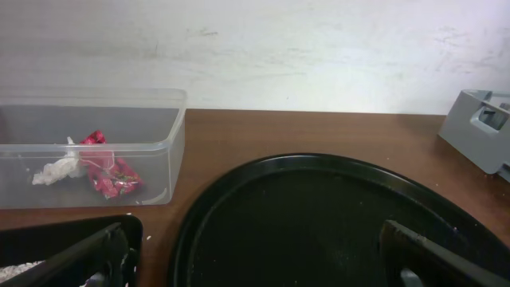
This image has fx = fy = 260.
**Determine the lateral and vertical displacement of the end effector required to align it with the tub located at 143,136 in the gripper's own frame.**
Left by 7.9 inches, then down by 4.7 inches.

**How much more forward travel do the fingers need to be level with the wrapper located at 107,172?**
7.0 inches.

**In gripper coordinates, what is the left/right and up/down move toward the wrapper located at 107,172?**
Left by 6.6 inches, then down by 3.3 inches.

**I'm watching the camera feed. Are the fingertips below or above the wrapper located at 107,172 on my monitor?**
Below.

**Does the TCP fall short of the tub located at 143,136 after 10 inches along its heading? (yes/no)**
Yes.

